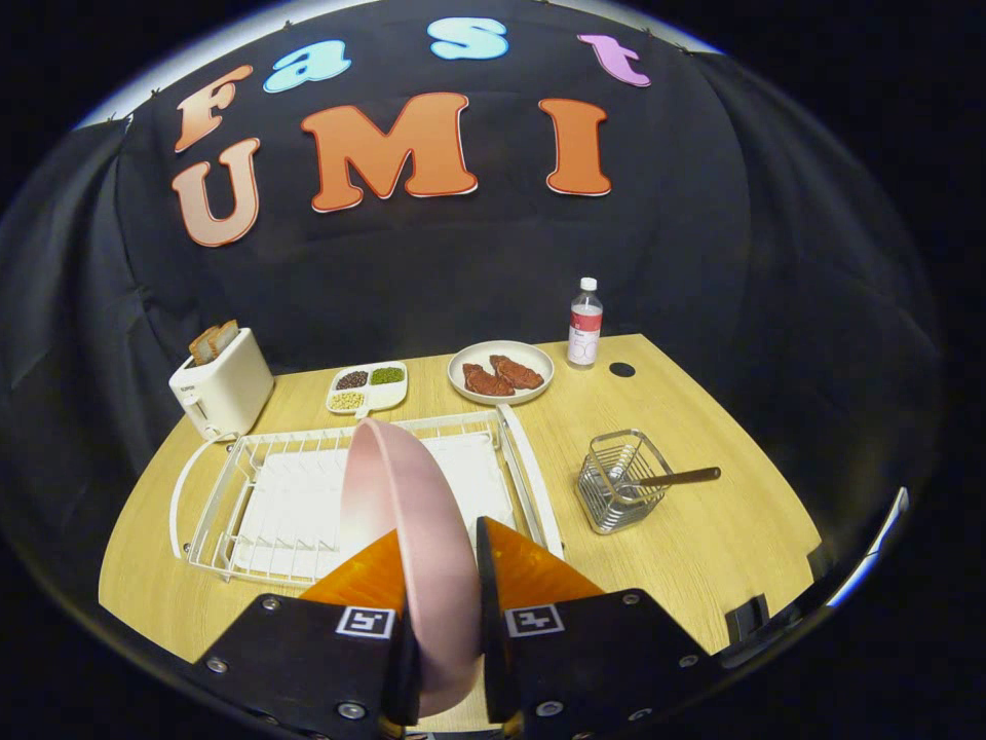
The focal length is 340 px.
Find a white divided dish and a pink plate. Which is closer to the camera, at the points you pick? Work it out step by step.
White divided dish: pixel (367, 387), depth: about 62.7 cm
Pink plate: pixel (408, 534), depth: about 8.9 cm
Comparison: 8.9 < 62.7
Closer: pink plate
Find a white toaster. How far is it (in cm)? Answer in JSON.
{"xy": [223, 384], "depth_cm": 47.2}
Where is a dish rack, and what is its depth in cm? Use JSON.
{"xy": [295, 493], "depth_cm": 40.8}
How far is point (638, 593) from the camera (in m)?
0.061
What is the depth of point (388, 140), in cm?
49.2
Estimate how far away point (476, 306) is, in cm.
75.2
